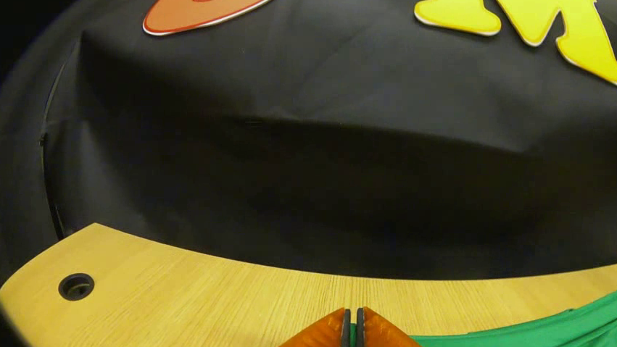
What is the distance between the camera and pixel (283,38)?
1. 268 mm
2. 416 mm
1
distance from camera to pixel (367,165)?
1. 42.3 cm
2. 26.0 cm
2
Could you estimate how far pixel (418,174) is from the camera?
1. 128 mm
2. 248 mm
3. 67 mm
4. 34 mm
2
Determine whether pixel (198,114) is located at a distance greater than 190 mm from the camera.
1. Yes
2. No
1
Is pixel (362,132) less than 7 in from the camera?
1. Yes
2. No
2
